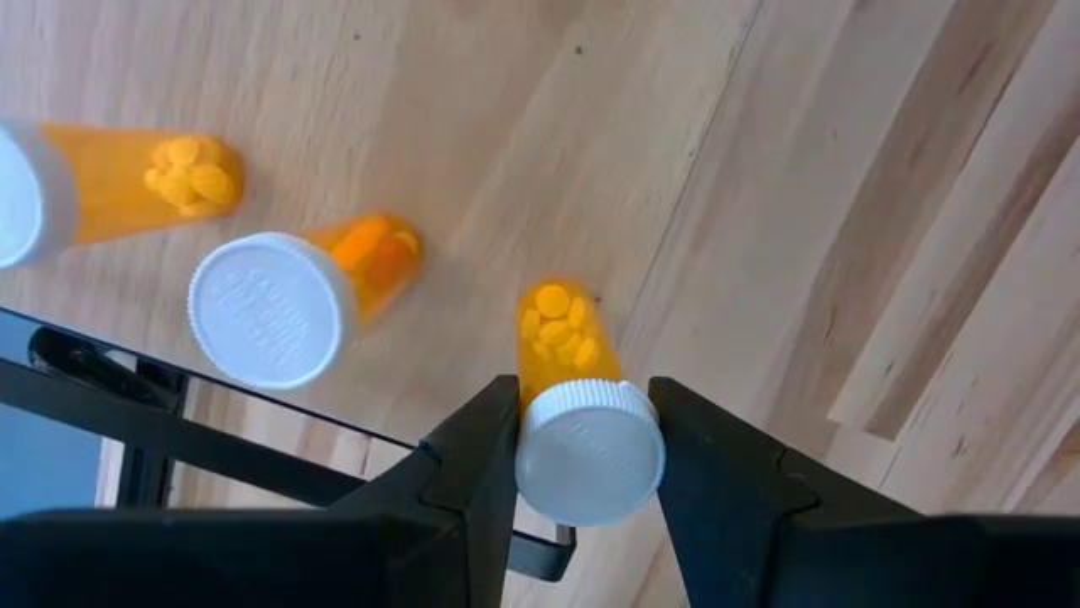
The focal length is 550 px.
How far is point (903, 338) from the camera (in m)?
0.302
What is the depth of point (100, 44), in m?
0.136
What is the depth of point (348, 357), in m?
0.159
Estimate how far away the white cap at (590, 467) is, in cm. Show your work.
Physical span ≈ 2.5 cm
Opposite edges: (590, 380), (590, 524)
Span in the image = 524 − 380 = 144 px
Distance = focal length × physical span / span in the image = 550 × 2.5 / 144 = 9.5 cm
